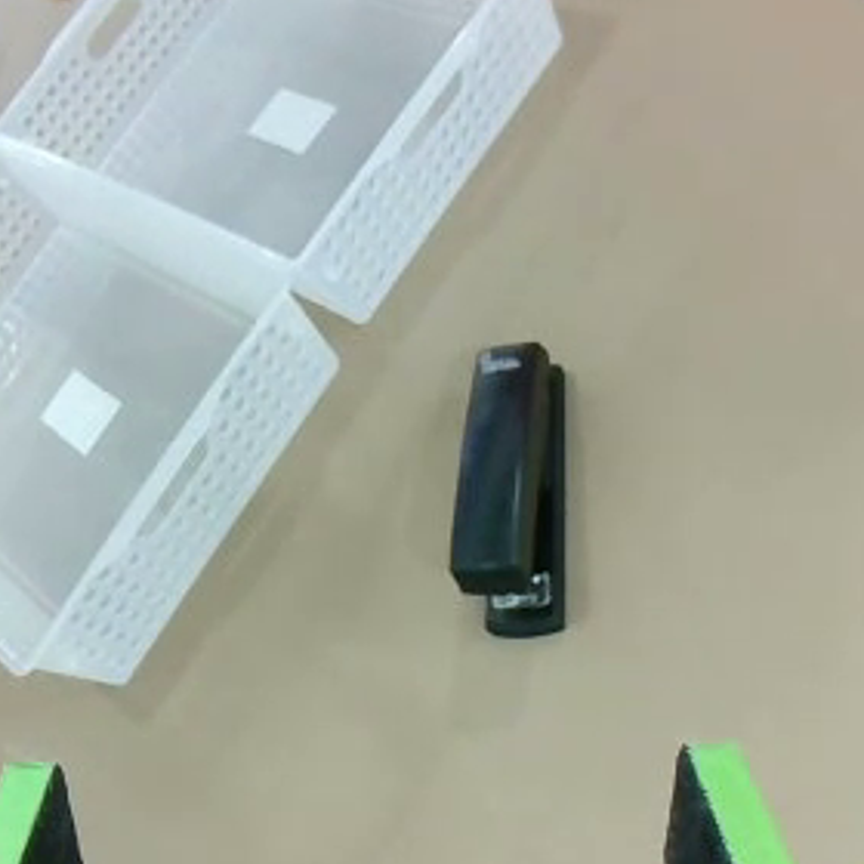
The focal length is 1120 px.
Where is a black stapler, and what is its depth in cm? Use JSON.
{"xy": [510, 526], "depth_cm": 41.2}
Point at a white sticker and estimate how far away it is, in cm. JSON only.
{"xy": [288, 118], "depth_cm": 63.5}
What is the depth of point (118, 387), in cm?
61.1
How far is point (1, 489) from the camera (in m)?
0.623
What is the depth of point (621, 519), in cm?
45.0
